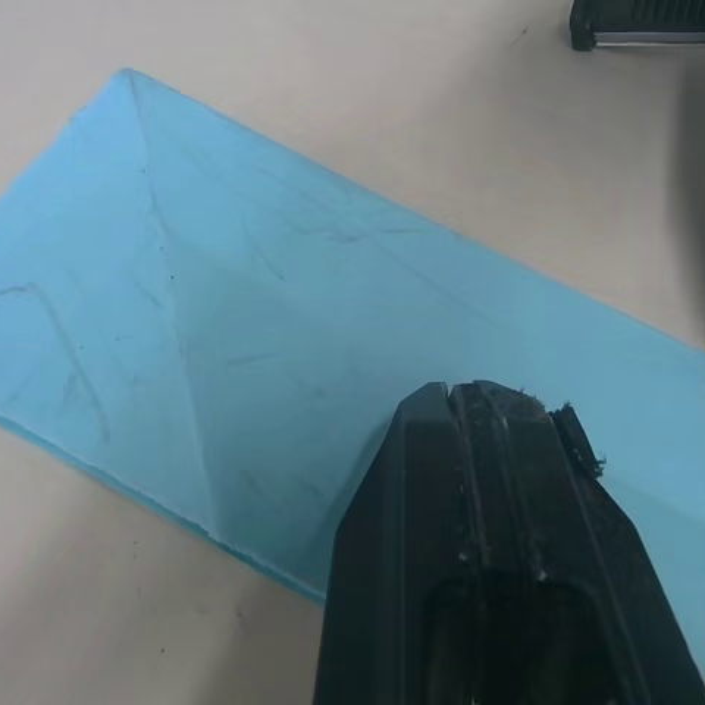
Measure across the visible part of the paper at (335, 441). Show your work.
Physical size ~ 7.2 cm
Endpoints: (270, 574), (442, 227)
Size in pixels = sqrt((442 - 270)**2 + (574 - 227)**2) = 387 px
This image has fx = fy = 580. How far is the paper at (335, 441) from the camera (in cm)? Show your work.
Depth = focal length * physical size / size in pixels = 580 * 7.2 / 387 = 10.8 cm
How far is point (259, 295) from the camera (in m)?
0.106
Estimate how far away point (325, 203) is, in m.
0.118
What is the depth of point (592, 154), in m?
0.133
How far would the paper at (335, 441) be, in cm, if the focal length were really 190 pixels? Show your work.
Depth = focal length * physical size / size in pixels = 190 * 7.2 / 387 = 3.5 cm
